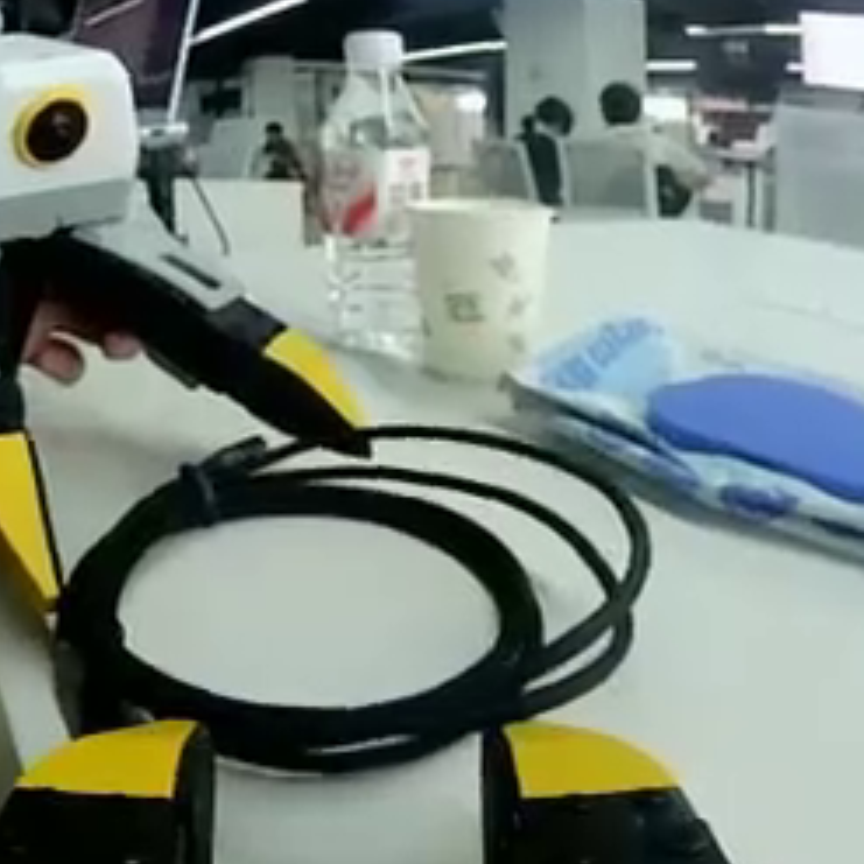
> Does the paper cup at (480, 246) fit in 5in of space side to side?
Yep
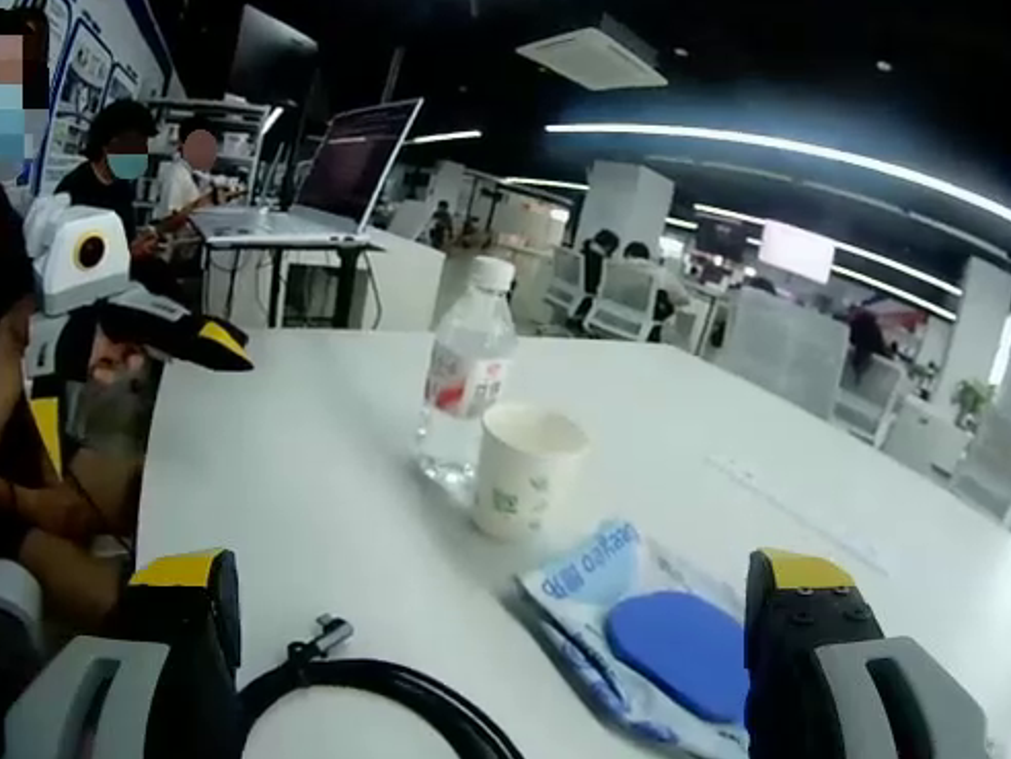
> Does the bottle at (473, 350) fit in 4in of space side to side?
Yep
